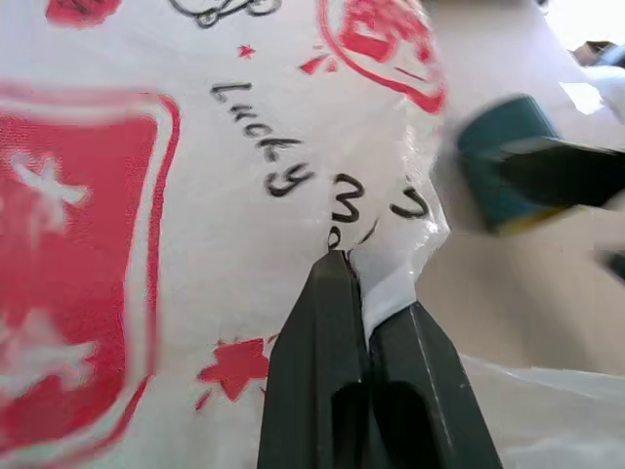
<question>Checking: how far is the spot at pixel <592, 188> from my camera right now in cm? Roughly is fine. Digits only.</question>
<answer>18</answer>
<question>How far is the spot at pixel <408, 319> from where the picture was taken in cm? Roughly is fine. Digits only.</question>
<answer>7</answer>
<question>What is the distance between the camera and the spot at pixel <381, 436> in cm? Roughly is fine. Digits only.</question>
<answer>6</answer>
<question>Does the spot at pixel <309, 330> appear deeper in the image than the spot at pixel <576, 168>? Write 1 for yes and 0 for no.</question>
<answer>0</answer>
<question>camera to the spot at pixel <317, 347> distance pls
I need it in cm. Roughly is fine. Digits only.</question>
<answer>6</answer>
